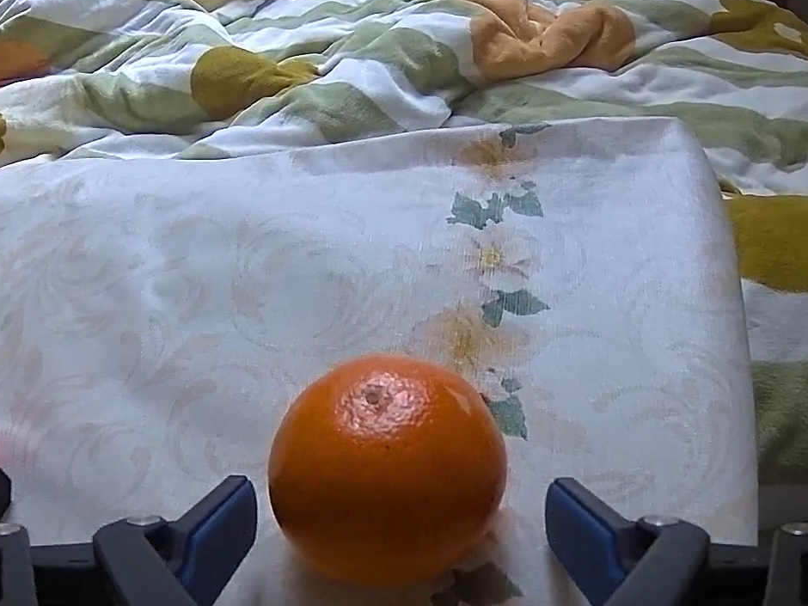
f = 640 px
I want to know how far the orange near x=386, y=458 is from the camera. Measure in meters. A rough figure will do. Approx. 0.13 m
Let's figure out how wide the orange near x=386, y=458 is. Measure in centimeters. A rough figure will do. Approx. 5 cm
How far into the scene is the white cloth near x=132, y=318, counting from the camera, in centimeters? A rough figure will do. Approx. 22 cm
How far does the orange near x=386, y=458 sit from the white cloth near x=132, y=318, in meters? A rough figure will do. Approx. 0.13 m
